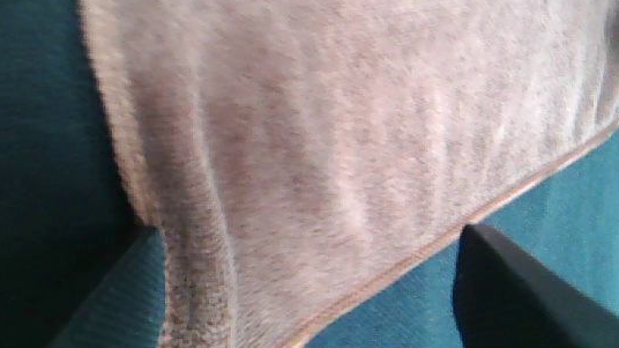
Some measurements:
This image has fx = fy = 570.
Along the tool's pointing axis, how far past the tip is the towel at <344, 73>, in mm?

53 mm ahead.

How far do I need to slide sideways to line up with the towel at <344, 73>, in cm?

Roughly 1.1 cm right.

